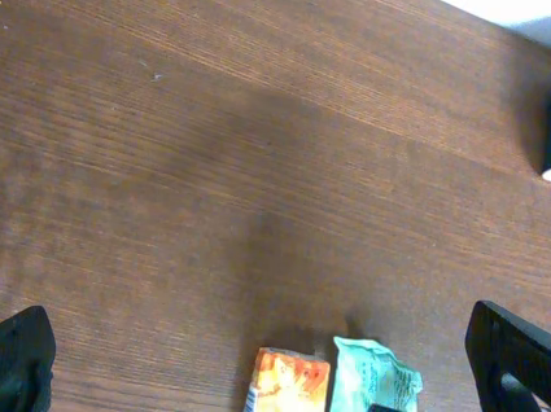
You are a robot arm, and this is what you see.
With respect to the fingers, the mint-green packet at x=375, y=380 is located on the right.
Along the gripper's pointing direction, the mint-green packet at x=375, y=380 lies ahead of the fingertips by 13.9 cm.
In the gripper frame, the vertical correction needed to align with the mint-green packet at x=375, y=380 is 19.4 cm down.
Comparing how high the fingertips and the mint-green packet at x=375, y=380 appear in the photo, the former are higher.
